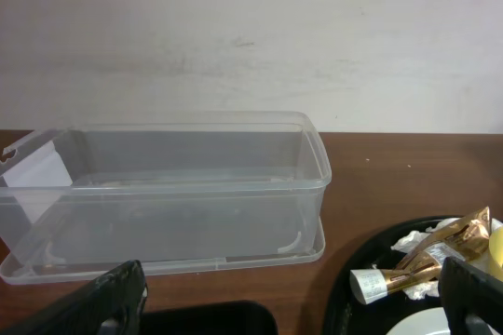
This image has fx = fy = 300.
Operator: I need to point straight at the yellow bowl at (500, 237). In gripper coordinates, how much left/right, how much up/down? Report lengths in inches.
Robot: Right by 8.1 inches; down by 4.8 inches.
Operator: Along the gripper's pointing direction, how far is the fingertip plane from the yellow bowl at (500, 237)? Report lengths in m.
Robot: 0.167 meters.
